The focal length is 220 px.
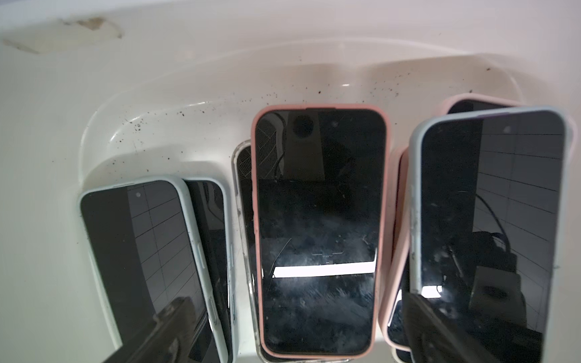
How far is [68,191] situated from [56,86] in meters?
0.07

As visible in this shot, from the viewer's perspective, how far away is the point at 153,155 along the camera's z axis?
6.52 inches

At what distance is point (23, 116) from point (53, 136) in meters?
0.02

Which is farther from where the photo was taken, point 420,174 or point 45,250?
point 45,250

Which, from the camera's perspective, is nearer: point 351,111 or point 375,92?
point 351,111

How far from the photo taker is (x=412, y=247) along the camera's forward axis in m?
0.13

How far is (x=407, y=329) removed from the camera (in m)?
0.09

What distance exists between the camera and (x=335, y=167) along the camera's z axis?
0.12 metres

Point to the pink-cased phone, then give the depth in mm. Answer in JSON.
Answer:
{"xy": [319, 229], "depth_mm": 131}

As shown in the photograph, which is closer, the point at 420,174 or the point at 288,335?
the point at 420,174

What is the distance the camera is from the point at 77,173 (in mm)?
154

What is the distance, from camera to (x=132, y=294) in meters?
0.16

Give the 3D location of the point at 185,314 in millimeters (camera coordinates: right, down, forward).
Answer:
(-43, 51, 93)

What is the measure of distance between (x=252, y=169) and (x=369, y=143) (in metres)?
0.07

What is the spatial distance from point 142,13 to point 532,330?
0.25 metres

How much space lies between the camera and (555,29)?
0.371 feet

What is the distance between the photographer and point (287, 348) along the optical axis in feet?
0.49

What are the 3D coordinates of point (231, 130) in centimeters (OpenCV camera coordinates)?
(-4.3, -3.5, 16.3)
